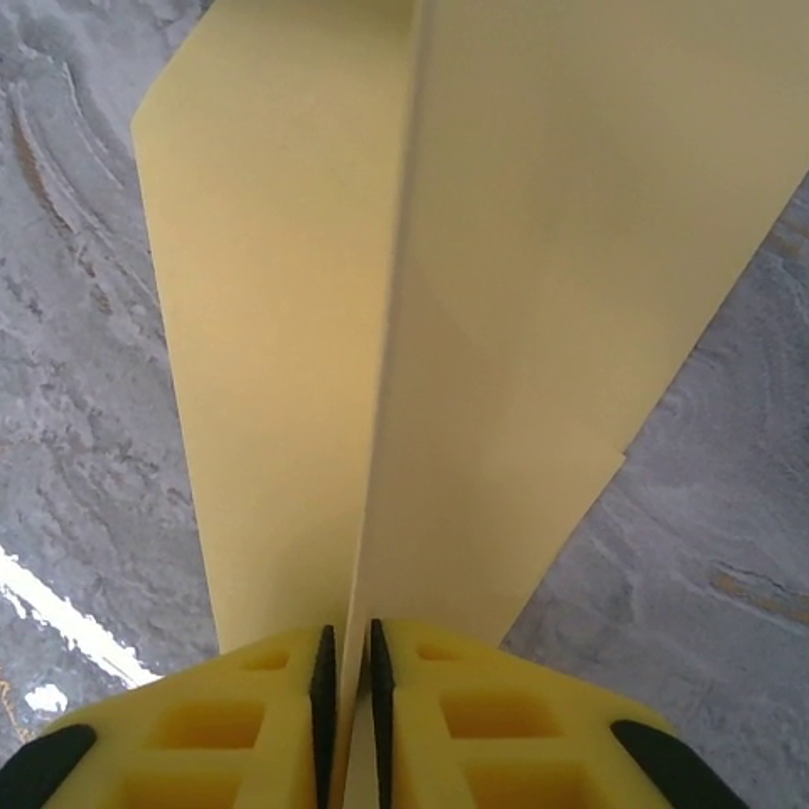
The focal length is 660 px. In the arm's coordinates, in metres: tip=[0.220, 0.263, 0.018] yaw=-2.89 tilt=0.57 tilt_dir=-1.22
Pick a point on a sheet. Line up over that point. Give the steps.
Sheet: at (546, 270)
Spot straight below the gripper: (354, 652)
Error right in the picture ≈ 0.030 m
Error up in the picture ≈ 0.056 m
Picture right, in the arm's axes = (cos(yaw), sin(yaw)) = (cos(-2.89), sin(-2.89)) = (-0.969, -0.249)
Picture up, in the arm's axes = (-sin(yaw), cos(yaw)) = (0.249, -0.969)
Move = error right * picture right + error up * picture up = 0.030 * (-0.969, -0.249) + 0.056 * (0.249, -0.969) = (-0.015, -0.062) m
Goal = tip + move = (0.220, 0.263) + (-0.015, -0.062) = (0.205, 0.201) m
Length of the move = sqrt((-0.015)^2 + (-0.062)^2) = 0.064 m
Lined up to begin with (within 0.02 m)? 0.064 >= 0.02, so no
